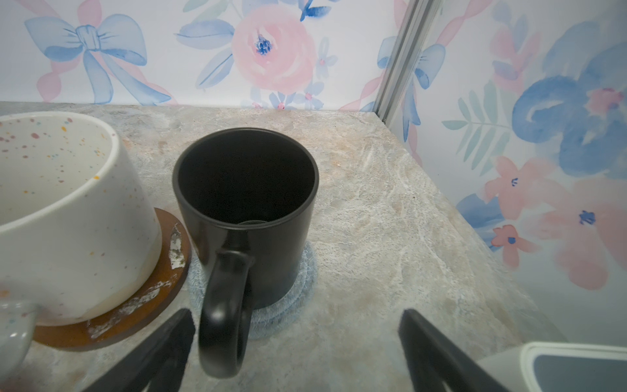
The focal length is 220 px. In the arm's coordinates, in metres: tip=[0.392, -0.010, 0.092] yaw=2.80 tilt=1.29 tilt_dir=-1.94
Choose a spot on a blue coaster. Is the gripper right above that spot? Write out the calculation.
Blue coaster: pixel (273, 317)
Going straight down, the gripper lands at: (281, 368)
Offset right in the image ≈ -0.008 m
Offset up in the image ≈ 0.028 m
Image right, in the arm's axes = (cos(yaw), sin(yaw)) = (cos(2.80), sin(2.80)) = (-0.942, 0.335)
Image up, in the arm's axes = (-sin(yaw), cos(yaw)) = (-0.335, -0.942)
Move = offset right × image right + offset up × image up = -0.008 × (-0.942, 0.335) + 0.028 × (-0.335, -0.942) = (-0.002, -0.029) m
New position = tip + move = (0.392, -0.010) + (-0.002, -0.029) = (0.390, -0.039) m
Distance to move = √((-0.002)² + (-0.029)²) = 0.029 m
Lined up (within 0.02 m)? 0.029 ≥ 0.02, so no
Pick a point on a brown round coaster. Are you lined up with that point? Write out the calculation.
Brown round coaster: pixel (88, 335)
Going straight down, the gripper lands at: (281, 368)
Offset right in the image ≈ -0.123 m
Offset up in the image ≈ 0.011 m
Image right, in the arm's axes = (cos(yaw), sin(yaw)) = (cos(2.80), sin(2.80)) = (-0.942, 0.335)
Image up, in the arm's axes = (-sin(yaw), cos(yaw)) = (-0.335, -0.942)
Move = offset right × image right + offset up × image up = -0.123 × (-0.942, 0.335) + 0.011 × (-0.335, -0.942) = (0.112, -0.052) m
New position = tip + move = (0.392, -0.010) + (0.112, -0.052) = (0.504, -0.062) m
Distance to move = √(0.112² + (-0.052)²) = 0.123 m
Lined up (within 0.02 m)? 0.123 ≥ 0.02, so no
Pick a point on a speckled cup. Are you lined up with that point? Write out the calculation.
Speckled cup: pixel (81, 230)
Going straight down, the gripper lands at: (281, 368)
Offset right in the image ≈ -0.097 m
Offset up in the image ≈ 0.029 m
Image right, in the arm's axes = (cos(yaw), sin(yaw)) = (cos(2.80), sin(2.80)) = (-0.942, 0.335)
Image up, in the arm's axes = (-sin(yaw), cos(yaw)) = (-0.335, -0.942)
Move = offset right × image right + offset up × image up = -0.097 × (-0.942, 0.335) + 0.029 × (-0.335, -0.942) = (0.082, -0.060) m
New position = tip + move = (0.392, -0.010) + (0.082, -0.060) = (0.474, -0.070) m
Distance to move = √(0.082² + (-0.060)²) = 0.102 m
Lined up (within 0.02 m)? 0.102 ≥ 0.02, so no
